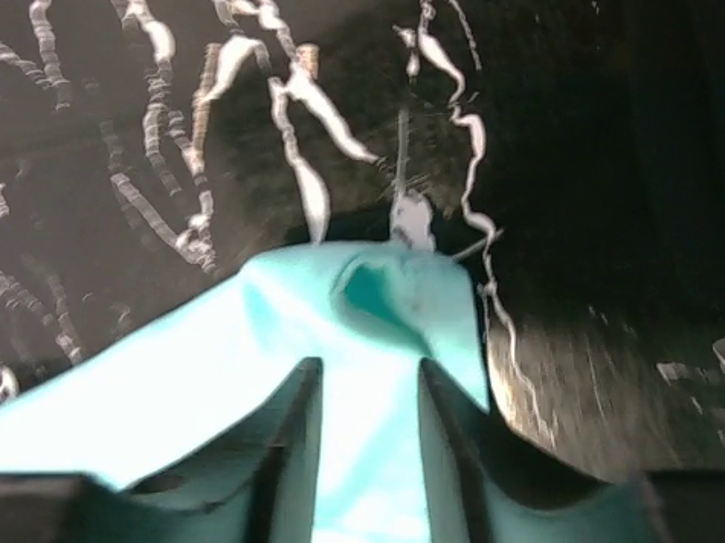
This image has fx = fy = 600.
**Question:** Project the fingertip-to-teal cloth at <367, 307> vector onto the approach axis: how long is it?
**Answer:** Along the tool axis, the teal cloth at <367, 307> sits beyond the tool tip by 1.4cm.

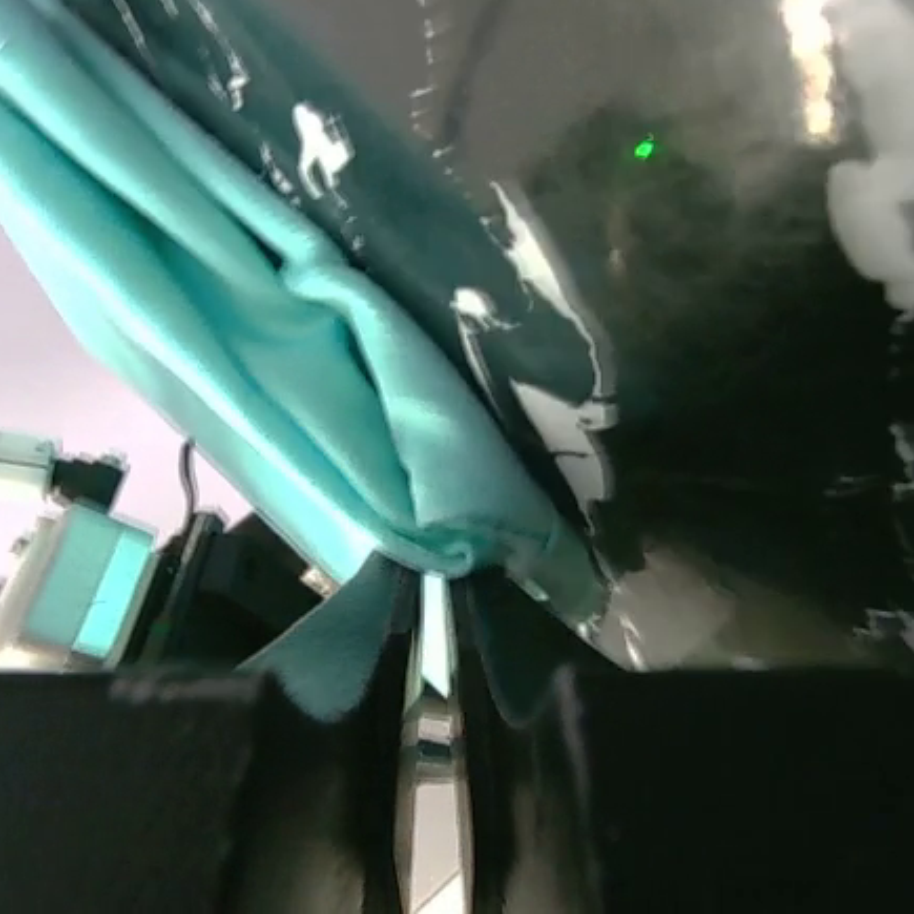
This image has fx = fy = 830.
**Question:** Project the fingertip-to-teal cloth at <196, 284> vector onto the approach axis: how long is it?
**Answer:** Along the tool axis, the teal cloth at <196, 284> sits beyond the tool tip by 2.2cm.

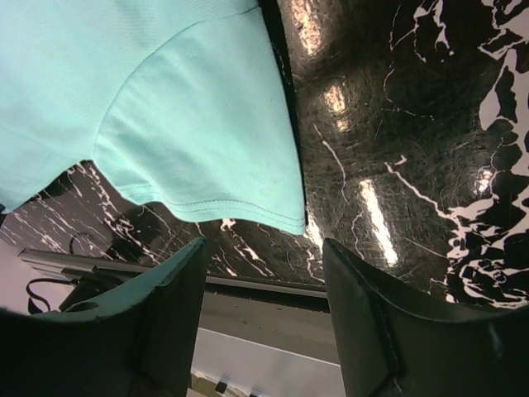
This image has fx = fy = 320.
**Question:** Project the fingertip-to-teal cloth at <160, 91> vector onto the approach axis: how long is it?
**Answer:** Along the tool axis, the teal cloth at <160, 91> sits beyond the tool tip by 8.0cm.

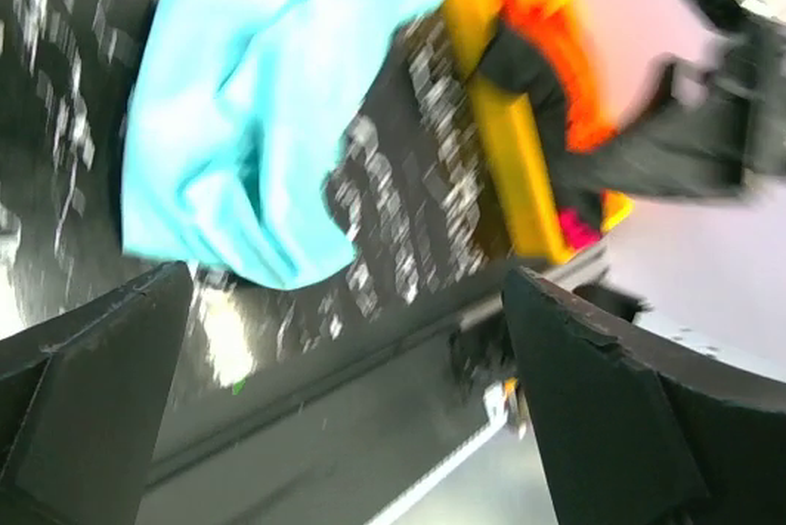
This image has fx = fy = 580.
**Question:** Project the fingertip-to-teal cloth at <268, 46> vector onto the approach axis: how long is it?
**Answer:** Along the tool axis, the teal cloth at <268, 46> sits beyond the tool tip by 30.5cm.

